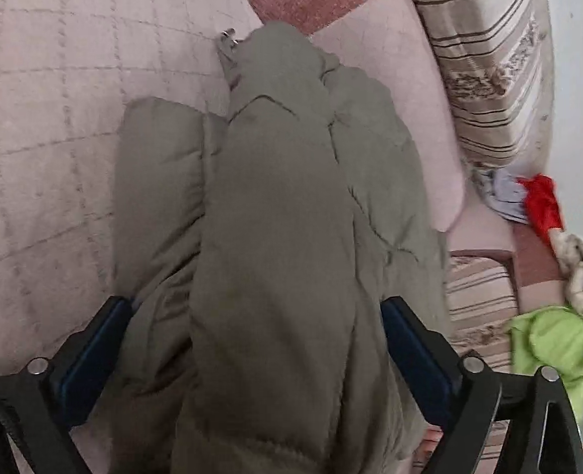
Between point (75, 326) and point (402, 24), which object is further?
point (402, 24)

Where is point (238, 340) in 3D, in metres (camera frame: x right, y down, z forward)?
(-0.014, 0.029, 0.083)

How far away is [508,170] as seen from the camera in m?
0.911

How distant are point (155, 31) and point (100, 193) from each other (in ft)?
0.361

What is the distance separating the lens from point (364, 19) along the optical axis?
330 mm

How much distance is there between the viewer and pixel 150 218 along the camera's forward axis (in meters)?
0.111

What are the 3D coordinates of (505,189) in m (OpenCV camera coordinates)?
(0.761, -0.144, 0.884)

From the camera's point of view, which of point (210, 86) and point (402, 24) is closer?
point (210, 86)

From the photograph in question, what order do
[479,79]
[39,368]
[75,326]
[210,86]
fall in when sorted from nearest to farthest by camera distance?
[39,368]
[75,326]
[210,86]
[479,79]

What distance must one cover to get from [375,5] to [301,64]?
28.2 centimetres

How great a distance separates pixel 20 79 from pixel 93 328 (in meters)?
0.098

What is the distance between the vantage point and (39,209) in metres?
0.081

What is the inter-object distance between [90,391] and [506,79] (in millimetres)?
685

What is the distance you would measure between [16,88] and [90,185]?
52mm

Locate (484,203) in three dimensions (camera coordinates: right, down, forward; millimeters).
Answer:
(675, -99, 912)

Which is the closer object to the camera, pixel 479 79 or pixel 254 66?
pixel 254 66

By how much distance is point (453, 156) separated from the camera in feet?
1.997

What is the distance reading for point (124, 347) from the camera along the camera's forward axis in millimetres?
92

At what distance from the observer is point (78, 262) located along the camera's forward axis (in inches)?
3.67

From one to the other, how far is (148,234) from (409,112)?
1.573ft

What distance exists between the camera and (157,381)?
3.55 inches

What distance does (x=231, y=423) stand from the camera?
0.249 ft

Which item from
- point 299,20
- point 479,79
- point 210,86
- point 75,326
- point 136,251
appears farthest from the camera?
point 479,79
